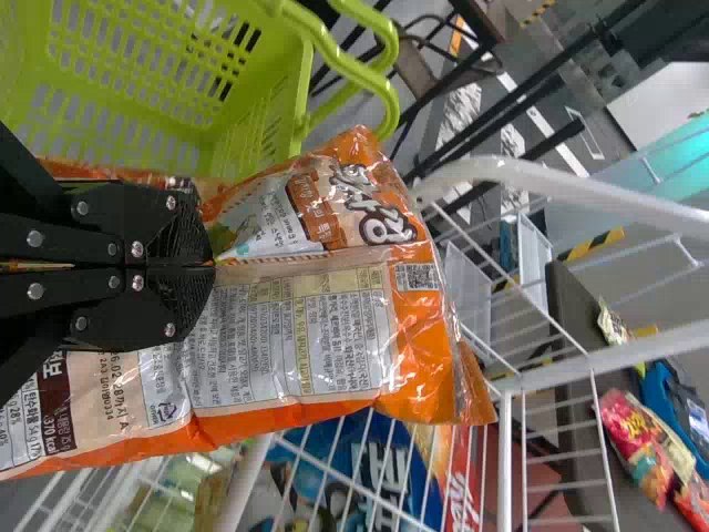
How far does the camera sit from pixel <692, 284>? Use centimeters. 154.7
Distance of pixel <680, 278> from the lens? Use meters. 1.578
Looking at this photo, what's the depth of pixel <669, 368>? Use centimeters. 138.5
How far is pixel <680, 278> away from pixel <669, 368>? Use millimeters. 385
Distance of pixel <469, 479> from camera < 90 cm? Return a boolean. True
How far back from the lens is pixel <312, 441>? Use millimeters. 429
